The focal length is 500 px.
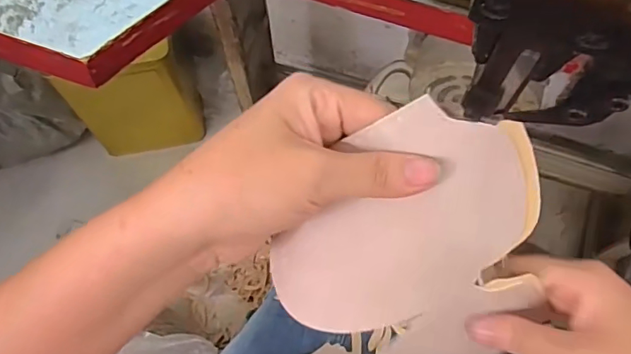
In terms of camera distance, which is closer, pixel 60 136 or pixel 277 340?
pixel 277 340

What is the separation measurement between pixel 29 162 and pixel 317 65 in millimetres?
733

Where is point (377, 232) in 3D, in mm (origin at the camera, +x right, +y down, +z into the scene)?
(26, 24, 213)

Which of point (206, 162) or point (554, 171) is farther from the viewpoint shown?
point (554, 171)

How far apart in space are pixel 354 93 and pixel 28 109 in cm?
99.4

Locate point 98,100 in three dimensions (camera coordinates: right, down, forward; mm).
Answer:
(-439, -155, 1005)

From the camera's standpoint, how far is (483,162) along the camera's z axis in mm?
206

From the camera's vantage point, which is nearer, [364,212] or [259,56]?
[364,212]

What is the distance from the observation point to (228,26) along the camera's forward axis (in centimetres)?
75.8

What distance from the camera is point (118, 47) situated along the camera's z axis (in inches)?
16.45

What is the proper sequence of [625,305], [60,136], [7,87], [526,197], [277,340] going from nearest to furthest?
[526,197]
[625,305]
[277,340]
[7,87]
[60,136]

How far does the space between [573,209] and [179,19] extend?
1.000m

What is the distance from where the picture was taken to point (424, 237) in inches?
8.34

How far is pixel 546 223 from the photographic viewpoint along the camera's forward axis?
1.095 metres

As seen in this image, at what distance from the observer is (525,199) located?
0.218 meters

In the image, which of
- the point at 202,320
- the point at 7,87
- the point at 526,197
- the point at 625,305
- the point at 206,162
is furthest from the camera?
the point at 202,320

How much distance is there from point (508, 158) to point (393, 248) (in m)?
0.061

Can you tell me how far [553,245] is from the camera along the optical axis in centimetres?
107.8

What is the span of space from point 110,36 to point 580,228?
3.474 ft

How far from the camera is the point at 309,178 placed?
0.187m

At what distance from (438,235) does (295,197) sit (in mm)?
68

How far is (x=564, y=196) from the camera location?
1103 millimetres

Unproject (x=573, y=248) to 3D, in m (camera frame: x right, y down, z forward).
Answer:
(0.569, 0.158, 1.098)
